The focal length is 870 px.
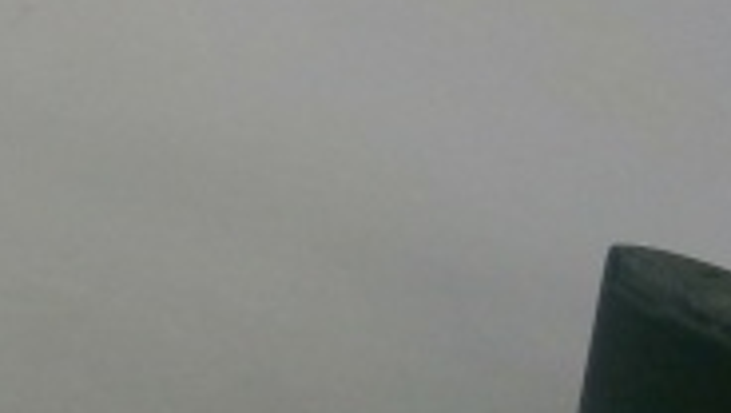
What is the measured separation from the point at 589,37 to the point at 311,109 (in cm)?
7.1

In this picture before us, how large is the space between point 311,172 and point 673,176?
7.5 centimetres

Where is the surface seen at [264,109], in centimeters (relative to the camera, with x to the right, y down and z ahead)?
(-2.2, -2.0, 18.5)

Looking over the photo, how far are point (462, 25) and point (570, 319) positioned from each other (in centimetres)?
7.9

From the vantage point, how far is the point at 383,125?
189 millimetres

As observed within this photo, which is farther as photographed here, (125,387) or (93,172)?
(93,172)

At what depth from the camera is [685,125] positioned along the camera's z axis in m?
0.206

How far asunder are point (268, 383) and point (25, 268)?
0.161 ft

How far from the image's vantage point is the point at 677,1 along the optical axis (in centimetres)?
23.3

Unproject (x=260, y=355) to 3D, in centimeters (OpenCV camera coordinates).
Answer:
(-1.8, 2.6, 14.9)

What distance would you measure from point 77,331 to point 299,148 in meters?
0.061

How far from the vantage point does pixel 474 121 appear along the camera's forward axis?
0.195 m

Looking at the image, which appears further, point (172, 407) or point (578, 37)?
point (578, 37)

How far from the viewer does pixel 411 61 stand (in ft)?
0.665

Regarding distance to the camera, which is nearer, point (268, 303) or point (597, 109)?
point (268, 303)

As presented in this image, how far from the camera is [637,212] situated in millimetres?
187

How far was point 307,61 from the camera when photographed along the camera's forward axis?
19.7 cm

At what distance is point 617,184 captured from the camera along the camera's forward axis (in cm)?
19.1

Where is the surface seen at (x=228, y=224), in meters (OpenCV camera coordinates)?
(-0.027, 0.003, 0.165)

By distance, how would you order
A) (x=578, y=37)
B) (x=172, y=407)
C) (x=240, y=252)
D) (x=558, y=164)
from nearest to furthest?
(x=172, y=407)
(x=240, y=252)
(x=558, y=164)
(x=578, y=37)

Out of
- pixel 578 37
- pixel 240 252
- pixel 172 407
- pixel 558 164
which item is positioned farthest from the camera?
pixel 578 37

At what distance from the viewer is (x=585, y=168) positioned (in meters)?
0.192

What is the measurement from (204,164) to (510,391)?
0.072m
